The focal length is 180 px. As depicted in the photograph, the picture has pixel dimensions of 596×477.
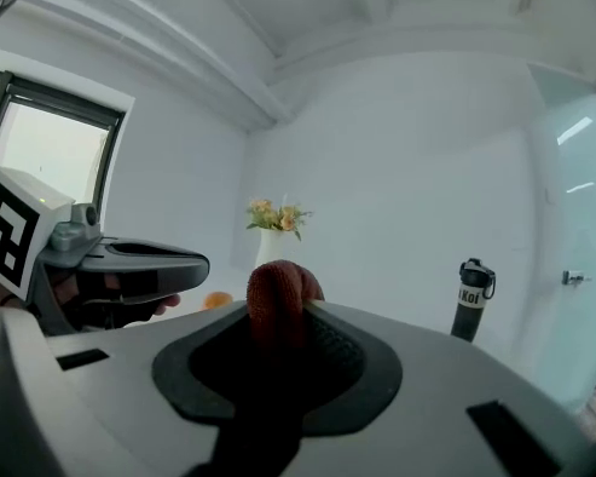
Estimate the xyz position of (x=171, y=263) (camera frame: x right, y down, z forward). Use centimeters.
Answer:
(-9.9, 2.2, 12.4)

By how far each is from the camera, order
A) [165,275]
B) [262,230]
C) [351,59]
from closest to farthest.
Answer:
[165,275] < [262,230] < [351,59]

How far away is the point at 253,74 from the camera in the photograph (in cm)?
90.5

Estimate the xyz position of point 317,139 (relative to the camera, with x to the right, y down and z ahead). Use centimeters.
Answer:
(15.5, -72.0, 121.6)

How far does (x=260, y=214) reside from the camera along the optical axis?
0.584 m

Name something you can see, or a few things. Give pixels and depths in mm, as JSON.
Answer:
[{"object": "cloth", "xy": [277, 286], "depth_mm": 97}]

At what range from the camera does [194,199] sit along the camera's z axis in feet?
3.994

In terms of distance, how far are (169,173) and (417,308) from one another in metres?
1.773

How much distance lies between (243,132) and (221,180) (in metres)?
0.551

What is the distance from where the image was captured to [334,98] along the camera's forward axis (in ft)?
3.727

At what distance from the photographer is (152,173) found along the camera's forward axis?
0.912 metres

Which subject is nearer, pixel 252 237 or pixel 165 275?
pixel 165 275

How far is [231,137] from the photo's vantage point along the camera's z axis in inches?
55.03

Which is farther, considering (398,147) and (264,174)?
(264,174)

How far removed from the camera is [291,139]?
1322mm

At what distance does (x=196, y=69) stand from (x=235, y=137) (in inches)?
28.03

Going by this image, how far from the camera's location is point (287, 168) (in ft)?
4.411

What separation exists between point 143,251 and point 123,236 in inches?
44.73
